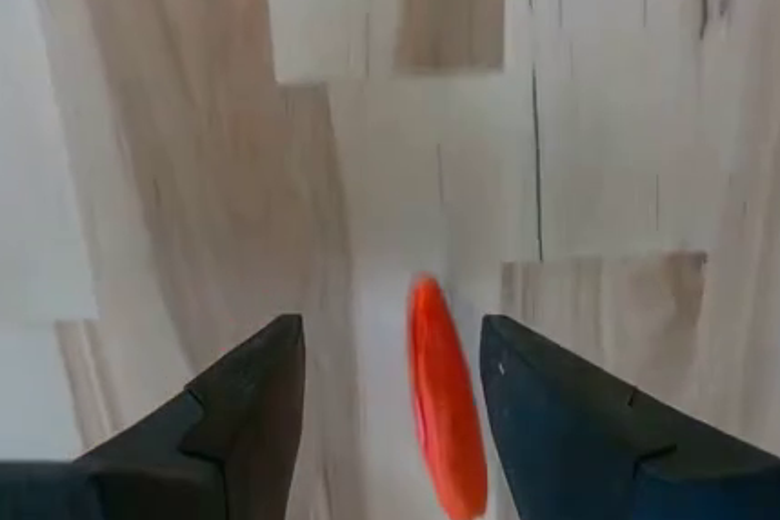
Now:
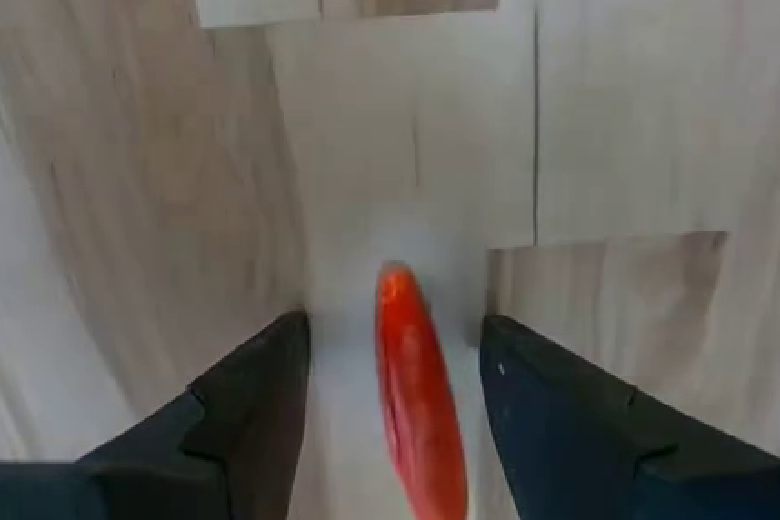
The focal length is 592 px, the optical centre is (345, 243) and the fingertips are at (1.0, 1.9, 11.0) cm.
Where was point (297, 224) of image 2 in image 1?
[345, 238]
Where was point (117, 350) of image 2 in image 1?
[193, 340]
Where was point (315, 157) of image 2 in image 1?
[361, 183]
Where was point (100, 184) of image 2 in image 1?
[192, 201]
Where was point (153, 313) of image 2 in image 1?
[225, 310]
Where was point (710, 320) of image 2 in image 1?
[699, 332]
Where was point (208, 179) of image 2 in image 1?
[275, 198]
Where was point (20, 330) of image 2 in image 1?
[119, 321]
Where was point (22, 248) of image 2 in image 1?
[128, 252]
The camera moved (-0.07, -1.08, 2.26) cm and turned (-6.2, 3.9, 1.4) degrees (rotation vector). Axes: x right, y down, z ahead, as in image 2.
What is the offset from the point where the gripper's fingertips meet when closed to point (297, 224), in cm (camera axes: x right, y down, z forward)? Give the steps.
Match in image 1: (345, 238)
Lens distortion: small
With the camera's turn undone = (345, 238) rotated by (6.2, -3.9, -1.4) degrees = (304, 174)
Parallax in y = 174 - 224 = -50 px
Pixels from centre = 174 - 243 = -69 px
Depth = (focal length * move down - pixels from centre * move ahead) / parallax = (592 * (-1.08) - (-69) * 2.26) / (-50) = (-639.36 - (-155.94)) / (-50) = -483.42 / (-50) = 9.7 cm
Right of the camera = (x - centre x) * depth / focal length = (297 - 345) * 9.7 / 592 = -0.8 cm
Down from the camera = (y - centre y) * depth / focal length = (224 - 243) * 9.7 / 592 = -0.3 cm
From the fingertips = (right, down, depth) - fingertips = (-0.8, -0.3, 9.7) - (1.0, 1.9, 11.0) = (-1.8, -2.2, -1.3) cm
Between the fingers? no
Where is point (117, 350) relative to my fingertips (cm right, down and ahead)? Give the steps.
Match in image 1: (193, 340)
Lens distortion: small
With the camera's turn undone = (193, 340) rotated by (6.2, -3.9, -1.4) degrees = (153, 281)
Parallax in y = 281 - 350 = -69 px
Pixels from centre = 281 - 243 = 38 px
Depth = (focal length * move down - pixels from centre * move ahead) / parallax = (592 * (-1.08) - 38 * 2.26) / (-69) = (-639.36 - 85.88) / (-69) = -725.24 / (-69) = 10.5 cm
Right of the camera = (x - centre x) * depth / focal length = (117 - 345) * 10.5 / 592 = -4.0 cm
Down from the camera = (y - centre y) * depth / focal length = (350 - 243) * 10.5 / 592 = 1.9 cm
From the fingertips = (right, down, depth) - fingertips = (-4.0, 1.9, 10.5) - (1.0, 1.9, 11.0) = (-5.0, 0.0, -0.5) cm
Between the fingers? no
